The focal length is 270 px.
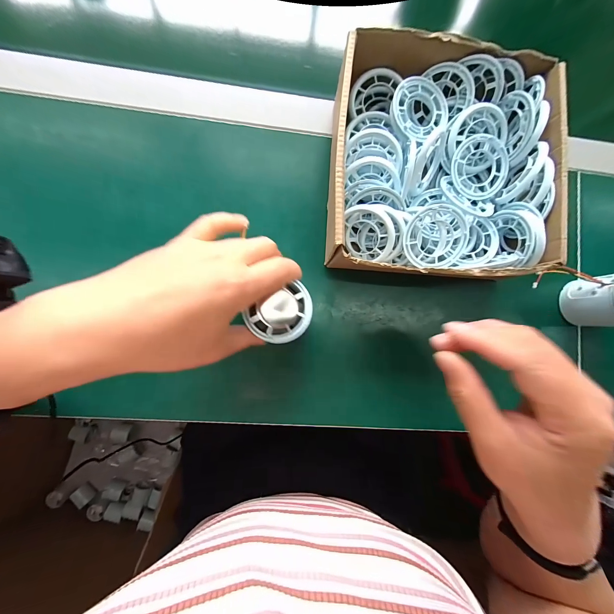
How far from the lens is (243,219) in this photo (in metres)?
0.23

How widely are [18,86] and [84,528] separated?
1180 millimetres

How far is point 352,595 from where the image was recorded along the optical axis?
0.561 feet

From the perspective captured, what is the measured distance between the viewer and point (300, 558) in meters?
0.19

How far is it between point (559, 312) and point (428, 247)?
0.595 ft

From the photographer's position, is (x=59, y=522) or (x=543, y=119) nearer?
(x=543, y=119)

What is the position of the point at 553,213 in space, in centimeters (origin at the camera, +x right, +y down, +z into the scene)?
(21.1, -8.0, 23.3)

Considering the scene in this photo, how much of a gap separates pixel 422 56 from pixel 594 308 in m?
0.29

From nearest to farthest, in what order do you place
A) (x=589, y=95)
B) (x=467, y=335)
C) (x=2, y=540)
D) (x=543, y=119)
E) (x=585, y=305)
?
(x=467, y=335)
(x=543, y=119)
(x=585, y=305)
(x=589, y=95)
(x=2, y=540)

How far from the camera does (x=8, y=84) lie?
37.1 centimetres

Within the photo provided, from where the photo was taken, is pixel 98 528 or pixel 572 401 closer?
pixel 572 401

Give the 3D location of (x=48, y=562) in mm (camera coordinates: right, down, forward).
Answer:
(-768, 759, 807)

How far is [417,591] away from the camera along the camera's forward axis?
0.18 m

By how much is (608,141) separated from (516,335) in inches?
35.88

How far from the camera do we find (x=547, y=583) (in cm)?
24.2

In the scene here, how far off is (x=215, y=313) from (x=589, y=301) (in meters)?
0.35

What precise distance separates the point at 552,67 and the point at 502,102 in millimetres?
40

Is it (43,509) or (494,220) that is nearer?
(494,220)

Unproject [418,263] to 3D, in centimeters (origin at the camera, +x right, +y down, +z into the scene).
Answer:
(10.5, -4.1, 25.5)

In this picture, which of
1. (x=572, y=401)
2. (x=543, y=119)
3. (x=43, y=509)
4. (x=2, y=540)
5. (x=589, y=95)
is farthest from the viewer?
(x=43, y=509)

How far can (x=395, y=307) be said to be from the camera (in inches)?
11.18

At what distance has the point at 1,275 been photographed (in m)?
0.16

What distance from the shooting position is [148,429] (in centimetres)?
89.3
